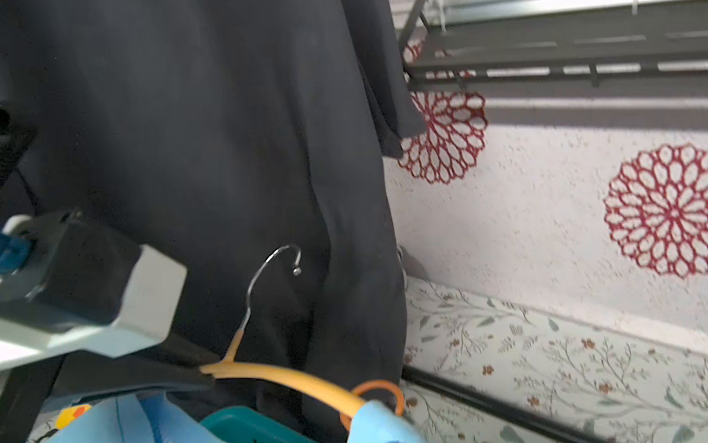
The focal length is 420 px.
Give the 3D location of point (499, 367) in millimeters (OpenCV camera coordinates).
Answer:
(198, 185, 532)

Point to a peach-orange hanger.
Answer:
[296, 381]

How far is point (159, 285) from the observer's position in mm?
173

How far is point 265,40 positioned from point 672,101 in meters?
0.447

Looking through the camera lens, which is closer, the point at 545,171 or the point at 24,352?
the point at 24,352

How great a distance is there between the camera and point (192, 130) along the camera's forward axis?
0.394 meters

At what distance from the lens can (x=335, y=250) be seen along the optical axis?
0.502m

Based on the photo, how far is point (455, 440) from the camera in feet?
1.499

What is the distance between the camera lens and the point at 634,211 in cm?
49.0

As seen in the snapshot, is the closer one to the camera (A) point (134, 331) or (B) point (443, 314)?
(A) point (134, 331)

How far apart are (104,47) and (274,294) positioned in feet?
0.789

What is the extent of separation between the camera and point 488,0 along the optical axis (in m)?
0.497

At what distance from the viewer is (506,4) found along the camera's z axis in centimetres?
48.5

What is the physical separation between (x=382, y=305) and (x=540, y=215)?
273mm

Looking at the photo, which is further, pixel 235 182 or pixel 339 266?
pixel 339 266

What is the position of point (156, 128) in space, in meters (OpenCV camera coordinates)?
(-0.156, -0.071, 0.389)

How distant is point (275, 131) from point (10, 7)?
0.195m

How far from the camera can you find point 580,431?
0.402 meters
